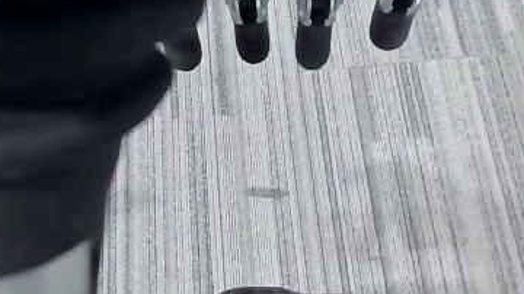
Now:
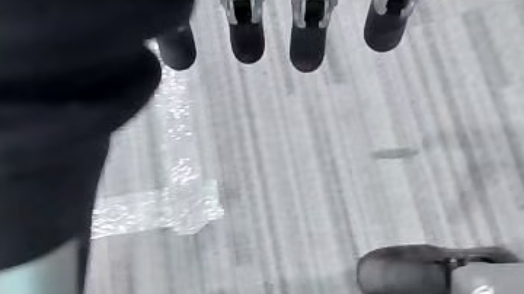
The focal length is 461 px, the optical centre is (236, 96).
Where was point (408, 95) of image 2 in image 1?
[287, 136]
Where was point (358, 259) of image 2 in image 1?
out of view
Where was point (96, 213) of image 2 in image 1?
out of view
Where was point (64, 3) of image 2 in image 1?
on the gripper
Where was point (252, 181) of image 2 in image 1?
[116, 203]
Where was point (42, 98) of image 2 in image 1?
on the gripper
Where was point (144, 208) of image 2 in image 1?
out of view
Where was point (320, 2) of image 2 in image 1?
on the gripper
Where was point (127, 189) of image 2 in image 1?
out of view
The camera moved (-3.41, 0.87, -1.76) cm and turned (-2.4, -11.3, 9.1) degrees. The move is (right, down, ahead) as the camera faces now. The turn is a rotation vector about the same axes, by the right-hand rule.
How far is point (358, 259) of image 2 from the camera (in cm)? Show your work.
Match in image 1: out of view, so can't triangulate
Depth by eye ~ 58.3 cm
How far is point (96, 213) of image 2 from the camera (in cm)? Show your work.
Match in image 1: out of view, so can't triangulate
Depth by eye ~ 64.3 cm
